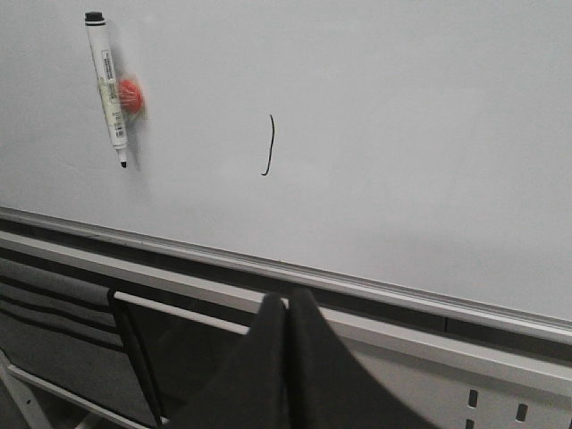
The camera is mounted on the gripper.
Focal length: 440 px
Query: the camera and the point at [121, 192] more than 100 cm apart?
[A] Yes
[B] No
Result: B
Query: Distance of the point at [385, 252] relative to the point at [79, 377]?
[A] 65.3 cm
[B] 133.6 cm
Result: A
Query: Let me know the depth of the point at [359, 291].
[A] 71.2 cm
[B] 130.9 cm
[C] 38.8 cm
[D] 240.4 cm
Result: C
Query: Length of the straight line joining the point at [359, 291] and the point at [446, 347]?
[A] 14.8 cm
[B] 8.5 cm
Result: B
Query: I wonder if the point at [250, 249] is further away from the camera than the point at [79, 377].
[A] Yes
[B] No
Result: B
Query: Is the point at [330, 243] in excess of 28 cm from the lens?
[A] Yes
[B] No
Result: A
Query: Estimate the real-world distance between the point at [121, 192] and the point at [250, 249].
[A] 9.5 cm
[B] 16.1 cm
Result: B
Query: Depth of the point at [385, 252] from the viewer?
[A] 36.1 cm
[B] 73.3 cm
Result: A
